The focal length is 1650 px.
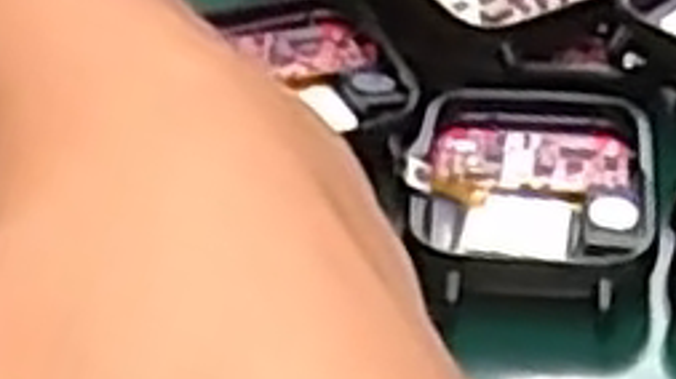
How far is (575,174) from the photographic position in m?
0.255

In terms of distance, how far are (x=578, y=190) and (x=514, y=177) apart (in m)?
0.010

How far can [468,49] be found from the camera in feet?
0.894

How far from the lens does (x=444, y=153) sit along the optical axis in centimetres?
25.6

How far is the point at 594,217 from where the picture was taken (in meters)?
0.246

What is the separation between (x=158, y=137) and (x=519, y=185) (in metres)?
0.082

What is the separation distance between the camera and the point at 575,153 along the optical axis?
0.258 metres

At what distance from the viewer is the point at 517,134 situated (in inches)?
10.22

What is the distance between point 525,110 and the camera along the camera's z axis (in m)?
0.264

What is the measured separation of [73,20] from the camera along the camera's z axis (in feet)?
0.676

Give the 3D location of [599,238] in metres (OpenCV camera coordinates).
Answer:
(0.039, 0.007, 0.244)

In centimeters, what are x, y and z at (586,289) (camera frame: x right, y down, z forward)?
(3.5, 1.4, 23.4)

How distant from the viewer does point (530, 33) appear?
0.268m

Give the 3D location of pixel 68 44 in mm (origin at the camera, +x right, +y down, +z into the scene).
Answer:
(-32, -17, 201)
